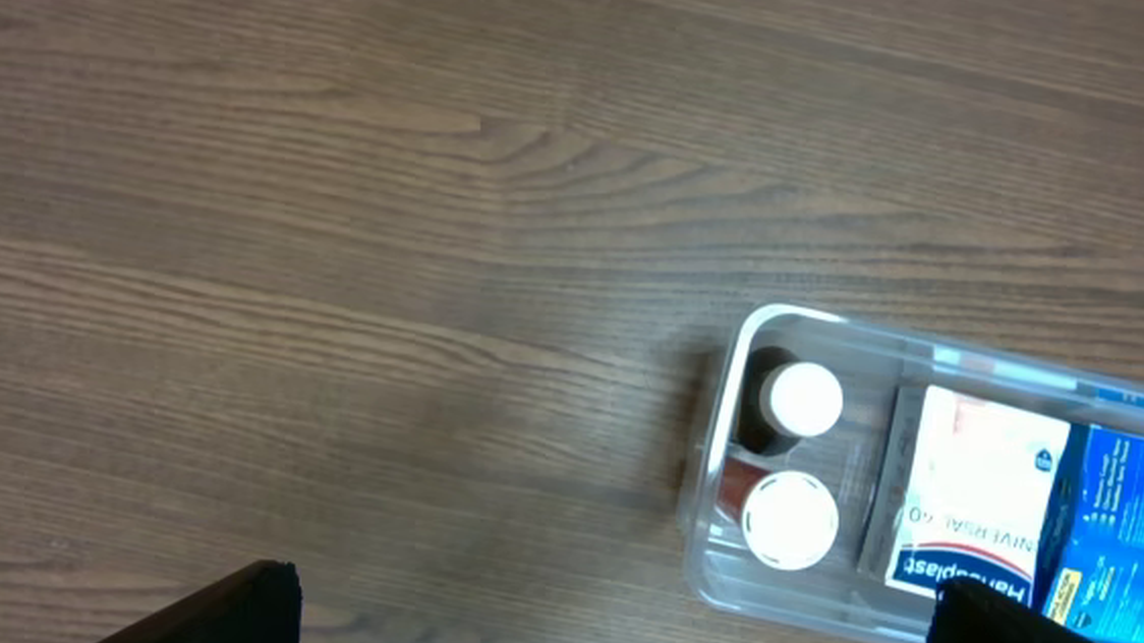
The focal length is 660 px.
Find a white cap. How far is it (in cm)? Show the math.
Location: (788, 509)
Endpoints: (789, 471), (789, 568)
Size in the image = 568 - 471 = 97 px
Physical size ≈ 3.4 cm
Distance = focal length · physical size / size in the image = 660 · 3.4 / 97 = 23.1 cm
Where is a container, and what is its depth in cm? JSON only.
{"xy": [892, 355], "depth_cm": 31.5}
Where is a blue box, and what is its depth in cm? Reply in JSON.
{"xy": [1142, 489], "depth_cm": 34.4}
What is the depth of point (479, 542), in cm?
36.2
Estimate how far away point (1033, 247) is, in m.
0.397
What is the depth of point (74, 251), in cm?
35.5
